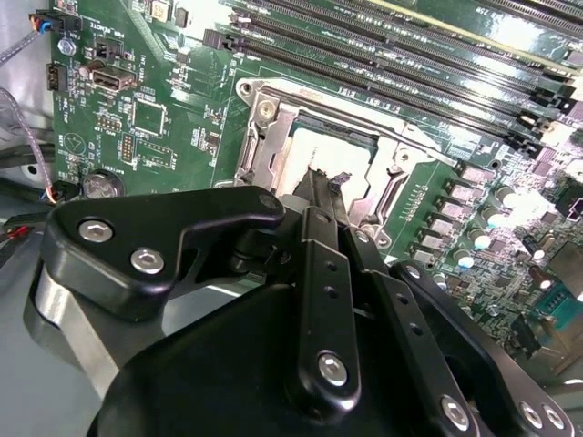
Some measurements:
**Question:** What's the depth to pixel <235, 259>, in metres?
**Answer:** 0.108 m

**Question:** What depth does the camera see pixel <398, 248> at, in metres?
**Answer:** 0.204 m

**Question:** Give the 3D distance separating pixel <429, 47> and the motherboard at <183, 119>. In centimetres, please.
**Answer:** 11.9 cm

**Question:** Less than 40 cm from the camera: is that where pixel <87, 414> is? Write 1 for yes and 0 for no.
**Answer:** 1

